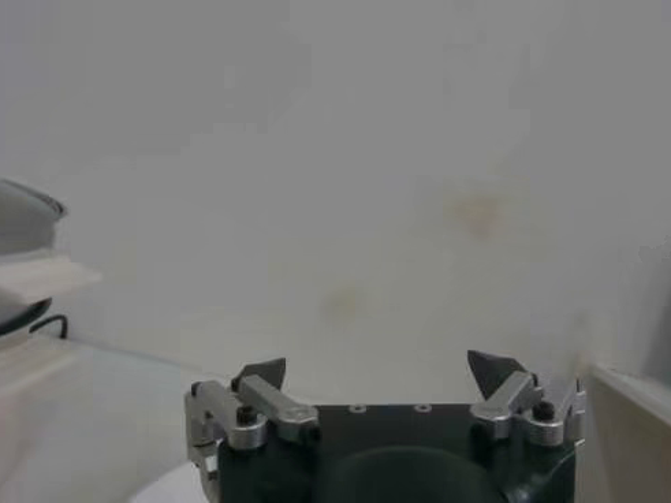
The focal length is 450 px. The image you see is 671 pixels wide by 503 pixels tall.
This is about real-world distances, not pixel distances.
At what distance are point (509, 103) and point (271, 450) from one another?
617 mm

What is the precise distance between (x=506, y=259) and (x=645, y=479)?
0.335 m

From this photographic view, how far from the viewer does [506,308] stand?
2.187 ft

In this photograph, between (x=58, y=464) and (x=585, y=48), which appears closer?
(x=58, y=464)

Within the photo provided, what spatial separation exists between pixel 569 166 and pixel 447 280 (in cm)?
24.4

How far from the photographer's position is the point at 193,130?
63.3 cm

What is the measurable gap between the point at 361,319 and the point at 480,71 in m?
0.389

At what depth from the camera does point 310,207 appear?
64.2 centimetres

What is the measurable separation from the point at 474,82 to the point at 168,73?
0.421 m

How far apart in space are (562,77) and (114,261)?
682mm

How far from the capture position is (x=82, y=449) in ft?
1.404

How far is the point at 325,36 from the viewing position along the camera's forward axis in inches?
24.24

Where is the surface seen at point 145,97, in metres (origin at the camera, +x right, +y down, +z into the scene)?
(-0.256, -0.208, 0.628)

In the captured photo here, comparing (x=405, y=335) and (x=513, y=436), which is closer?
(x=513, y=436)

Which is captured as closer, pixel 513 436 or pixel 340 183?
pixel 513 436

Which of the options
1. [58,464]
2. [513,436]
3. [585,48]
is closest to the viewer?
[513,436]

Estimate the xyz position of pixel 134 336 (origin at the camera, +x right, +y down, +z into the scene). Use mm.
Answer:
(-284, 121, 655)

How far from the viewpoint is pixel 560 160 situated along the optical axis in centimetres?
64.1

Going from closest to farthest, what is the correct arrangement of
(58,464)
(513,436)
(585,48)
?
(513,436)
(58,464)
(585,48)

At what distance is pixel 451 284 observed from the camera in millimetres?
660

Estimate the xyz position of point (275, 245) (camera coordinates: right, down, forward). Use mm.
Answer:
(-84, -8, 648)

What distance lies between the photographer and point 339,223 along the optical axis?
2.118 ft

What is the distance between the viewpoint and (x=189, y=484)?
388 mm
